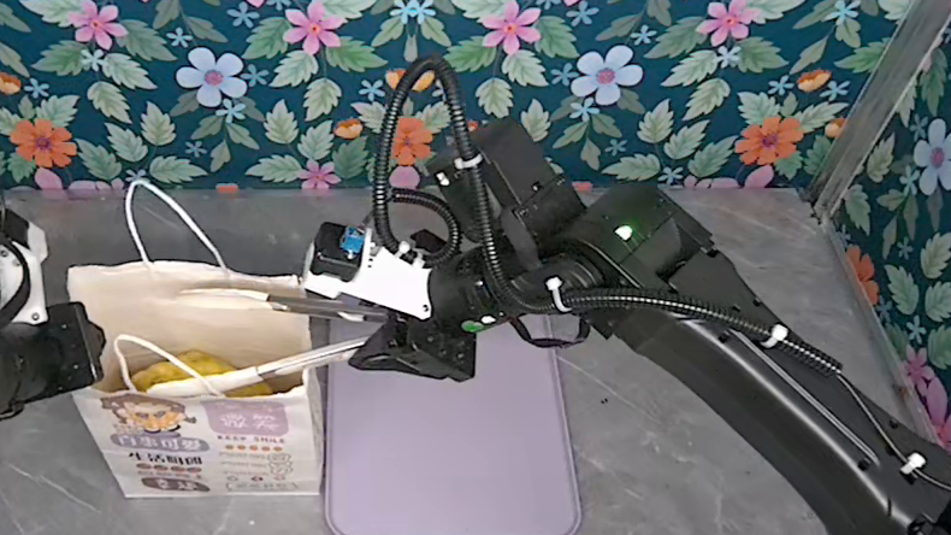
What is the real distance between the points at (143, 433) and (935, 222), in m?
0.939
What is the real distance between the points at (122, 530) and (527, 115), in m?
0.720
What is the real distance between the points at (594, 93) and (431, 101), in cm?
21.1
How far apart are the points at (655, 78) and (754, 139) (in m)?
0.187
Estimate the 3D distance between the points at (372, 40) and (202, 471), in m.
0.553
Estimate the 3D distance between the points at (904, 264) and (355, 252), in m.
0.859
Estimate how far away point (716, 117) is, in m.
1.157
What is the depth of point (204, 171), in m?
1.245
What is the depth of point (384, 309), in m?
0.616
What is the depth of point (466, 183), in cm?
55.7
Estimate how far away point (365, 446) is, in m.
0.978
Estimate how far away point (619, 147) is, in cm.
121.3
